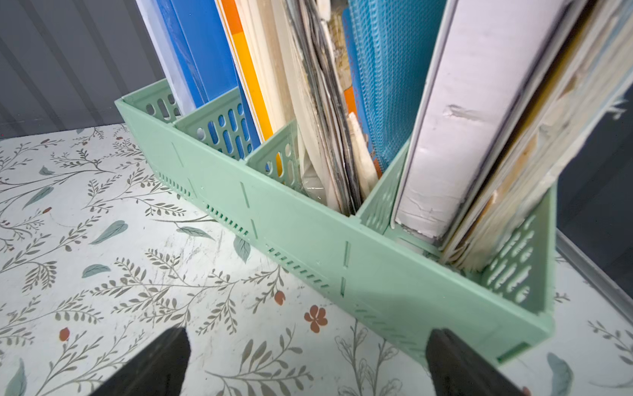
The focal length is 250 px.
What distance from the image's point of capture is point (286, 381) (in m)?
0.164

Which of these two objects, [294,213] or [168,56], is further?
[168,56]

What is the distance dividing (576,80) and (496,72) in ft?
0.105

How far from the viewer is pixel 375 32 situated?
14.2 centimetres

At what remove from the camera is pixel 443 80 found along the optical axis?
0.147 metres

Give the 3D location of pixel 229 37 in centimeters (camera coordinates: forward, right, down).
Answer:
(18.6, -6.4, -11.0)

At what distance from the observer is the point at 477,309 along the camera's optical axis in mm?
112

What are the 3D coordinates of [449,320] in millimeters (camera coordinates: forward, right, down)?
(127, 66, 57)

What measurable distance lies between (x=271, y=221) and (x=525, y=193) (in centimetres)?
15.7

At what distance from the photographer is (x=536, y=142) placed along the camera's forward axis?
0.425 ft

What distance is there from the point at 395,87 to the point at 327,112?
61 mm

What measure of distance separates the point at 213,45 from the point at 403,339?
253mm

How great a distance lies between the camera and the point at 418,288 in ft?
0.418

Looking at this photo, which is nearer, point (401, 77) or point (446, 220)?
point (401, 77)

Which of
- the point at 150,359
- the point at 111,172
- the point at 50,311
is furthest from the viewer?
the point at 111,172

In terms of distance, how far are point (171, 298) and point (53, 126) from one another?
15.69 inches

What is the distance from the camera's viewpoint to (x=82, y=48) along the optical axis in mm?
339

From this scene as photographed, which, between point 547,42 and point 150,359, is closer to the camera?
point 150,359

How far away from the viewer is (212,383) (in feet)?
0.534

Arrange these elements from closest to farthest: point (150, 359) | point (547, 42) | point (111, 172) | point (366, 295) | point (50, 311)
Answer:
1. point (150, 359)
2. point (547, 42)
3. point (366, 295)
4. point (50, 311)
5. point (111, 172)

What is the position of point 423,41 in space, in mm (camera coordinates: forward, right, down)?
(181, 75, -103)

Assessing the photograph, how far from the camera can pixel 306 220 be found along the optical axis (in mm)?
153

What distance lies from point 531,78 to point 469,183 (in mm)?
67
